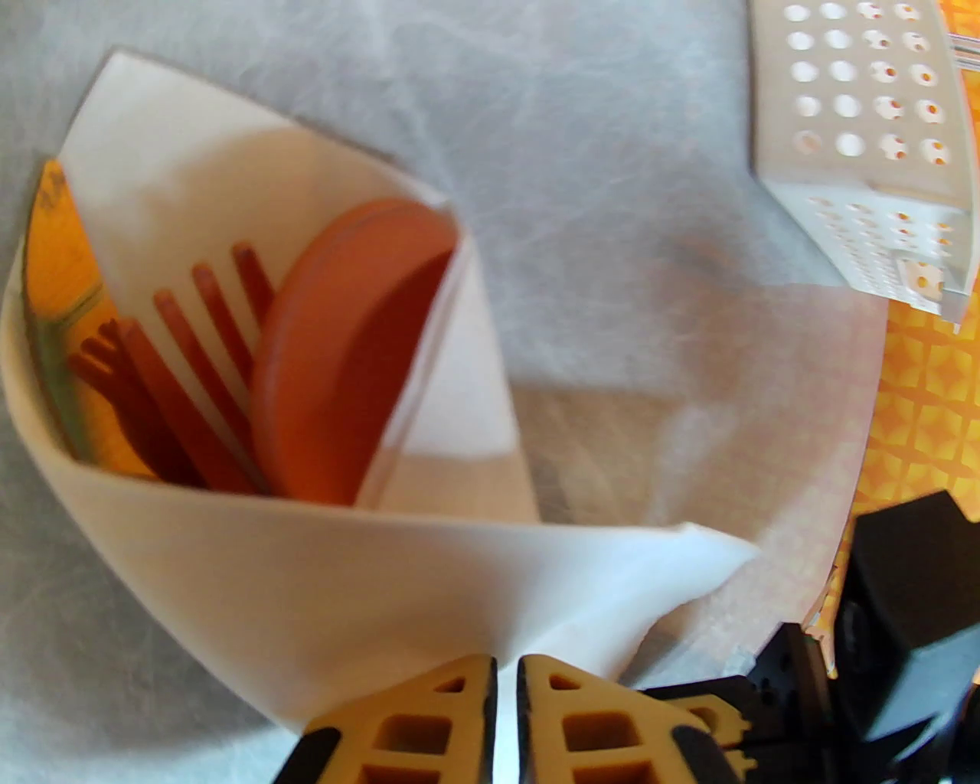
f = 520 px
1. If I'm facing the camera, should I look to my left or right of the reddish-brown round-bowled plastic spoon near [344, 351] to find the slim orange fork near [196, 351]?
right
2. If every pixel's x is replaced by image width minus x, does the slim orange fork near [196, 351] then sit to the right or left of the reddish-brown round-bowled plastic spoon near [344, 351]?
right
3. If the robot turned its wrist camera as little as possible so that the thin white paper napkin near [305, 583] just slipped out of view, would it turn left or right?
right
